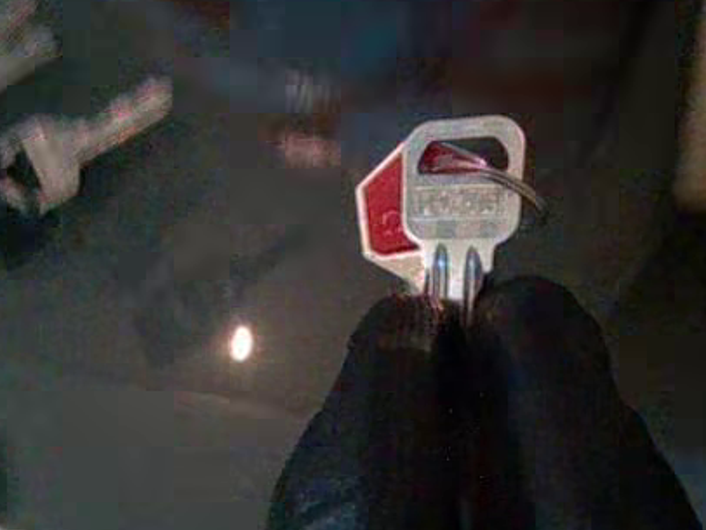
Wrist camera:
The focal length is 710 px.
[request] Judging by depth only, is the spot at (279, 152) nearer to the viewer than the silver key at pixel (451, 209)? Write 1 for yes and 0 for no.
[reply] 0
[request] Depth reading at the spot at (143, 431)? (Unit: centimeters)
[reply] 14.5 cm
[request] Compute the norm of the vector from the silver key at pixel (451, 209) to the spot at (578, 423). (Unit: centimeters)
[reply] 4.2 cm
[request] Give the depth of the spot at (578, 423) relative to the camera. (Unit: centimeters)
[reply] 6.4 cm
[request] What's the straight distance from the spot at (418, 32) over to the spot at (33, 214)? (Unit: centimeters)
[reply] 9.7 cm
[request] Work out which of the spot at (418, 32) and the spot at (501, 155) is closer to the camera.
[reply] The spot at (501, 155)
